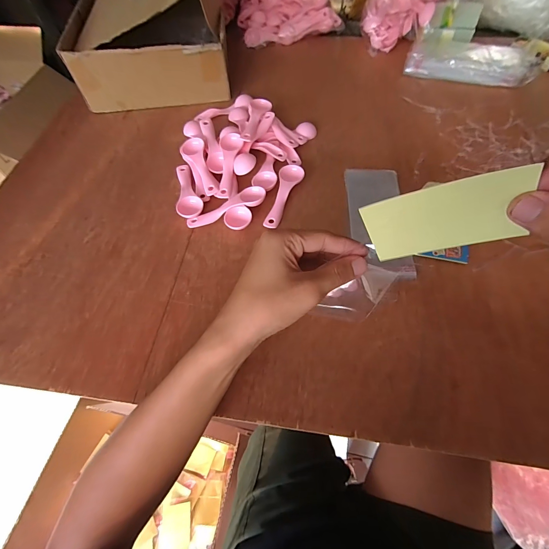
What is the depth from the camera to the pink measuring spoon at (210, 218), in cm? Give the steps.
Edge pixels: (190, 228), (263, 188)
Physical size across the view ≈ 11.6 cm
Size in pixels = √((263 - 190)² + (228 - 188)²) = 83 px
Focal length ≈ 300 px
Distance from the camera = focal length × physical size / size in pixels = 300 × 11.6 / 83 = 41.9 cm
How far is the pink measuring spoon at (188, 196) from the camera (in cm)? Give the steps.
Edge pixels: (187, 165), (187, 219)
Physical size across the view ≈ 8.0 cm
Size in pixels = 219 - 165 = 54 px
Distance from the camera = focal length × physical size / size in pixels = 300 × 8.0 / 54 = 44.4 cm
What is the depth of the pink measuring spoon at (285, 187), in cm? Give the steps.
Edge pixels: (296, 165), (263, 226)
Physical size across the view ≈ 9.9 cm
Size in pixels = √((296 - 263)² + (226 - 165)²) = 69 px
Distance from the camera = focal length × physical size / size in pixels = 300 × 9.9 / 69 = 43.0 cm
